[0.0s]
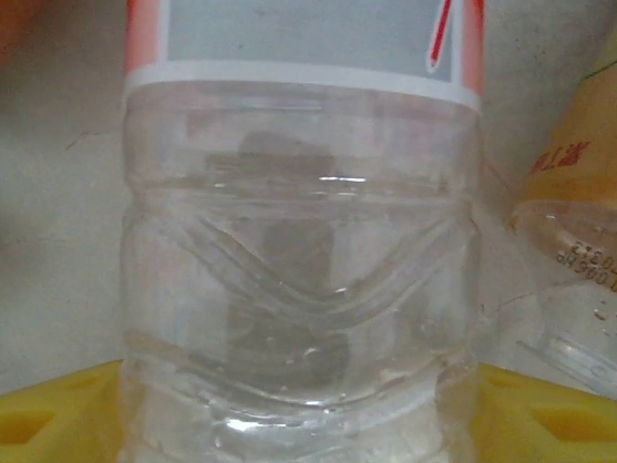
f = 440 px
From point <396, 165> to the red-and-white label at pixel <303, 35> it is 2.2 cm.
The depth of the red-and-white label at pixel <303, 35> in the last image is 5.5 cm.
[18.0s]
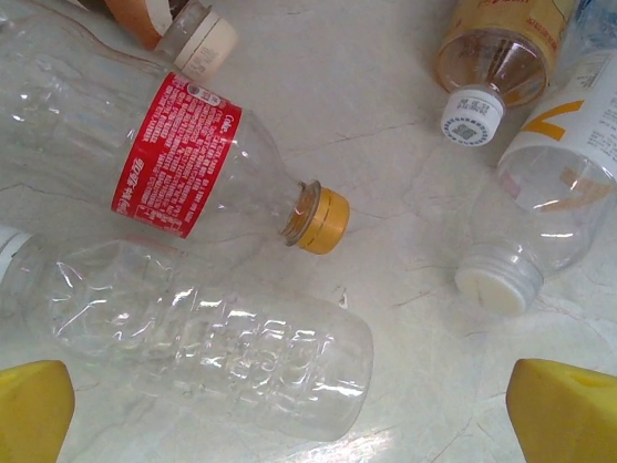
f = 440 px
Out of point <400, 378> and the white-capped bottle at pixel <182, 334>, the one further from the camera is point <400, 378>.
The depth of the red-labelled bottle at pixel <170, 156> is 14.9 cm.
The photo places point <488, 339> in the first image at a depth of 12.5 cm.
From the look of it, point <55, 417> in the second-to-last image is 6.5 cm from the camera.
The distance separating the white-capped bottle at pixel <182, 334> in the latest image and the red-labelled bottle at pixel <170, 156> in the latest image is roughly 6.3 cm.
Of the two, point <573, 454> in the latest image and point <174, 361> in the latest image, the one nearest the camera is point <573, 454> in the latest image.
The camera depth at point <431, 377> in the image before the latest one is 6.9 cm.
